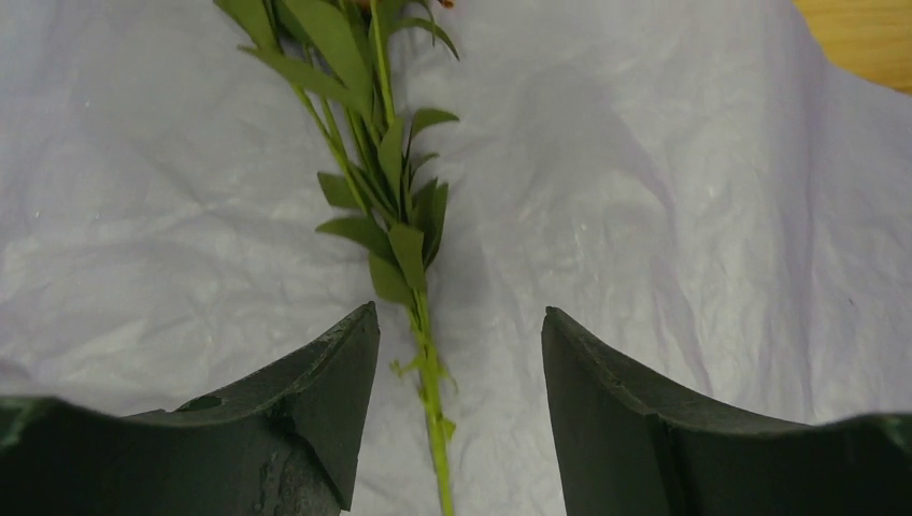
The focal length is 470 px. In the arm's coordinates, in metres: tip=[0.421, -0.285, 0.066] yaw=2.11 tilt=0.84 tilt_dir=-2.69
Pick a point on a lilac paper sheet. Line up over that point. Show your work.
Lilac paper sheet: at (675, 166)
Going straight down, the gripper lands at: (449, 297)
Gap right in the image: about 0.096 m
Gap up in the image: about 0.057 m
Image right, in the arm's axes = (cos(yaw), sin(yaw)) = (cos(2.11), sin(2.11)) = (-0.513, 0.858)
Image up, in the arm's axes = (-sin(yaw), cos(yaw)) = (-0.858, -0.513)
Move = gap right * image right + gap up * image up = 0.096 * (-0.513, 0.858) + 0.057 * (-0.858, -0.513) = (-0.098, 0.053) m
Target = tip + move = (0.421, -0.285) + (-0.098, 0.053) = (0.323, -0.232) m
Distance to move = sqrt((-0.098)^2 + 0.053^2) = 0.111 m
Already lined up (within 0.02 m)? 0.111 >= 0.02, so no
